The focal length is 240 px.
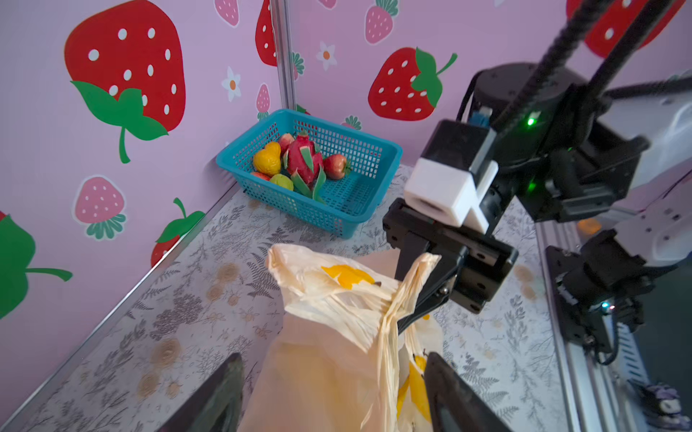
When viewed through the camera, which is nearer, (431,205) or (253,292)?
(431,205)

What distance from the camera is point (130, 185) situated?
408 millimetres

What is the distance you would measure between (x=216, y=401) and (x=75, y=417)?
0.459m

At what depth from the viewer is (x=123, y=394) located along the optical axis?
349 mm

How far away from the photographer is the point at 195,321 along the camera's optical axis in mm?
416

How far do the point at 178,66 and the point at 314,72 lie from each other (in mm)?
366

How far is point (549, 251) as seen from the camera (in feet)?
1.694

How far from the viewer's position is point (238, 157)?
55.6cm

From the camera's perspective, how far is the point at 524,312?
1.468 feet

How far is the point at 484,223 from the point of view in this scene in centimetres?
18.0

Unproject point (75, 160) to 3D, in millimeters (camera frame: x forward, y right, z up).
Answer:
(333, -359, 87)

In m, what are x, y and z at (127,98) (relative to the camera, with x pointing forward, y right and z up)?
(0.370, -0.318, 0.184)

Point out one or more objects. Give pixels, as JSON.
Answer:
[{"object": "bag", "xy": [329, 366]}]

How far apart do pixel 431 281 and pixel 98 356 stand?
20.06 inches

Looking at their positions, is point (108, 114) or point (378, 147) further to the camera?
point (378, 147)

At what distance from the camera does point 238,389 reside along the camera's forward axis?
0.291 ft

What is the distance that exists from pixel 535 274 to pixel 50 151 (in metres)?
0.821

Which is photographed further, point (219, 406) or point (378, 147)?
point (378, 147)
